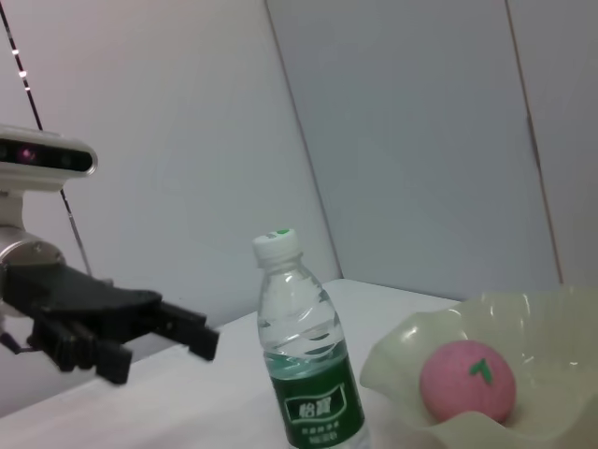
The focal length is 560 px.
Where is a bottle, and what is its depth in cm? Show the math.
Pixel: (304, 355)
Opposite edges: (264, 355), (342, 335)
Size in pixels = √((342 − 264)² + (355 − 335)²) = 81 px
True size ≈ 5.8 cm
Depth = focal length × true size ÷ size in pixels = 560 × 5.8 ÷ 81 = 40.1 cm
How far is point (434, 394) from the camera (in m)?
0.409
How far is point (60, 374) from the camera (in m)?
0.756
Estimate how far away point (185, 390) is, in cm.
63.0
